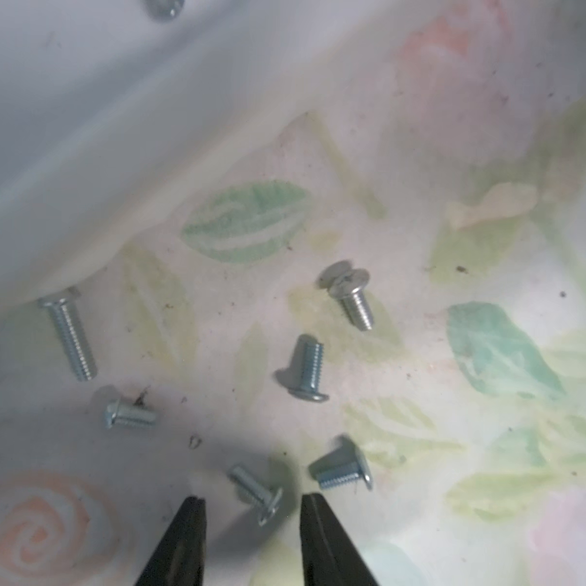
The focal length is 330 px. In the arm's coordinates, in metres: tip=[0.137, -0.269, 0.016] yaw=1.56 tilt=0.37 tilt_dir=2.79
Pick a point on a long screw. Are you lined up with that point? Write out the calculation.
Long screw: at (266, 497)
Where the gripper would land: (252, 485)
Error right in the image ≈ 0.004 m
Error up in the image ≈ -0.004 m
Image right, in the arm's axes = (cos(yaw), sin(yaw)) = (cos(1.56), sin(1.56)) = (0.011, 1.000)
Image up, in the arm's axes = (-sin(yaw), cos(yaw)) = (-1.000, 0.011)
Move = error right * image right + error up * image up = 0.004 * (0.011, 1.000) + (-0.004) * (-1.000, 0.011) = (0.004, 0.004) m
New position = tip + move = (0.137, -0.269) + (0.004, 0.004) = (0.141, -0.265) m
Length of the move = sqrt(0.004^2 + 0.004^2) = 0.006 m
Lined up (within 0.02 m)? 0.006 < 0.02, so yes
